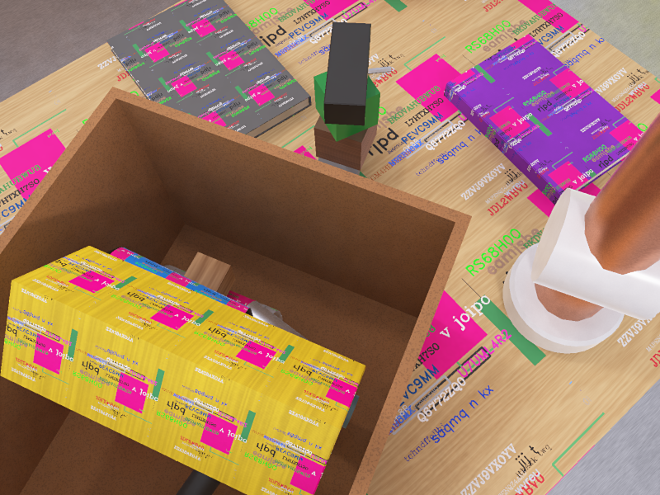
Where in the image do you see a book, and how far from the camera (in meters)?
(543, 117), 0.680 meters

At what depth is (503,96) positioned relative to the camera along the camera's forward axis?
694 mm

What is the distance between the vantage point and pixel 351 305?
60.5 cm

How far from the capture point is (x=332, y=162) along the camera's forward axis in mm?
653

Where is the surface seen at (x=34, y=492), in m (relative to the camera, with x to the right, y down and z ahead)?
(-0.276, 0.228, 0.534)

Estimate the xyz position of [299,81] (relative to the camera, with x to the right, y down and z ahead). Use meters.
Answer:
(-0.040, -0.215, 0.739)

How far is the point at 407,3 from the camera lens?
793mm

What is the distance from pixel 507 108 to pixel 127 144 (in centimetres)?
44.1

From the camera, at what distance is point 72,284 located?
35.7cm

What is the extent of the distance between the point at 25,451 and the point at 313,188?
1.167 feet

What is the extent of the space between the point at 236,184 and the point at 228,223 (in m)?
0.097

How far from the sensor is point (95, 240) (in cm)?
49.8

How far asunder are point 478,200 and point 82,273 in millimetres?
445

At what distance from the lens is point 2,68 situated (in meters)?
1.617

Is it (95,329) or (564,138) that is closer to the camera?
(95,329)

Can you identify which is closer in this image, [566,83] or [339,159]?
[339,159]

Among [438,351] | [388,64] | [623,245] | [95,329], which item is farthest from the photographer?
[388,64]

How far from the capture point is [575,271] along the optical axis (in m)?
0.465
